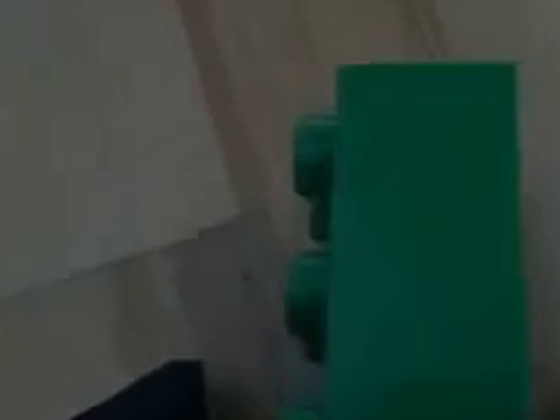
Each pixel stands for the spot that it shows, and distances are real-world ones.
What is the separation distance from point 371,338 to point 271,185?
0.048 m

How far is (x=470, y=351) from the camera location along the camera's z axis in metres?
0.077

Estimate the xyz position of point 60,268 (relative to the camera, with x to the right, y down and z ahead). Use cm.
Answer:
(-3.1, 0.8, 12.4)

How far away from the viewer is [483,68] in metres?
0.086

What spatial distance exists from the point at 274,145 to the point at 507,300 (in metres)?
0.054

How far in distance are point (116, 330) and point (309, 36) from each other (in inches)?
2.01

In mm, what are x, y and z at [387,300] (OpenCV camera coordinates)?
(10, 8, 80)

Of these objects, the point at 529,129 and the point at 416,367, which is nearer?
the point at 416,367

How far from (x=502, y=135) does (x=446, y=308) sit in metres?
0.018

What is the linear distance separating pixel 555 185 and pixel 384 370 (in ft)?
0.171

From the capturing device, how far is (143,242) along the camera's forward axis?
123 millimetres

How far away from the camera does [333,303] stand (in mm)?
80

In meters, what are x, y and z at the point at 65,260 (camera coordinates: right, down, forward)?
(-0.030, 0.007, 0.124)

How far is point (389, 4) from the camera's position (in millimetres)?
130

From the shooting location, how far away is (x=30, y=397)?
0.389ft

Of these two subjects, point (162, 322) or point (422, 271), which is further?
point (162, 322)

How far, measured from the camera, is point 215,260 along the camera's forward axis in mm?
121

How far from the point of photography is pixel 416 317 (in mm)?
79

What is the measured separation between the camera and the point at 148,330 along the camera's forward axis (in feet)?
0.391

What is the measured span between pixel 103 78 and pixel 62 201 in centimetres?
2.0

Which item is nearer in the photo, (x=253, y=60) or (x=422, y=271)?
(x=422, y=271)
